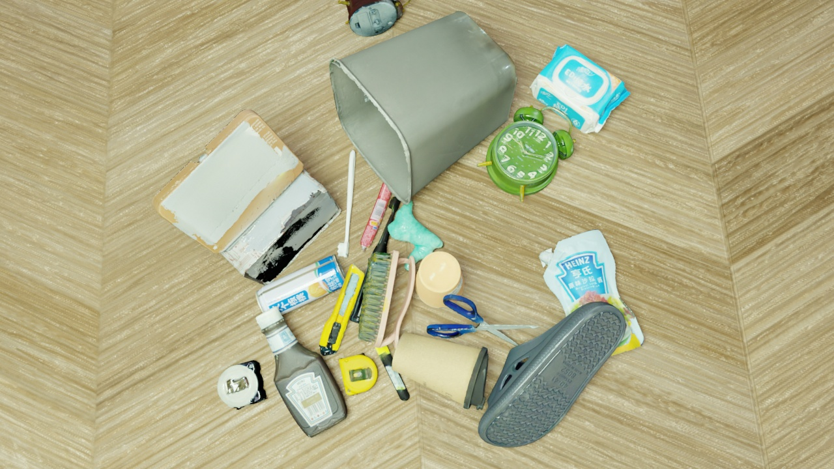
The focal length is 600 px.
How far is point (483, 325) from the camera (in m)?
0.874
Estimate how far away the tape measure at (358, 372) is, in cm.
90.8
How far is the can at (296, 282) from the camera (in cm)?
92.6
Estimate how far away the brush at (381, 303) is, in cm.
89.7
